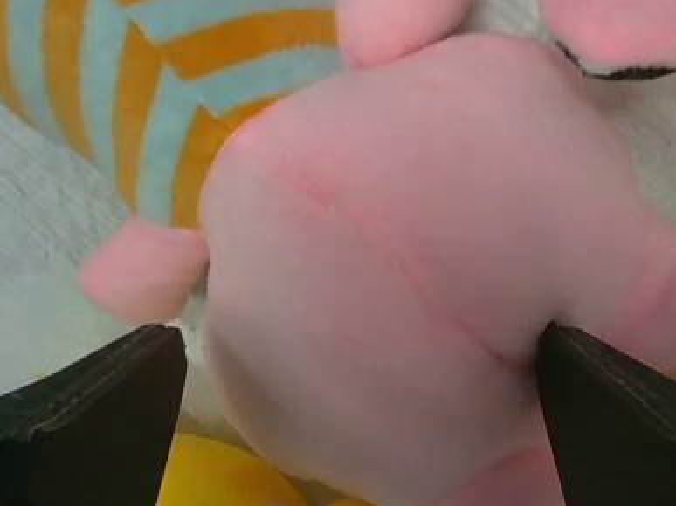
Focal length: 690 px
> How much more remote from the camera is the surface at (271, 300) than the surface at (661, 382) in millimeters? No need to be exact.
I'd say 35 millimetres.
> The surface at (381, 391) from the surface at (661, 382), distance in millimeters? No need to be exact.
Looks like 51 millimetres.
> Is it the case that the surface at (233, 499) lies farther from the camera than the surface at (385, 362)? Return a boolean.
true
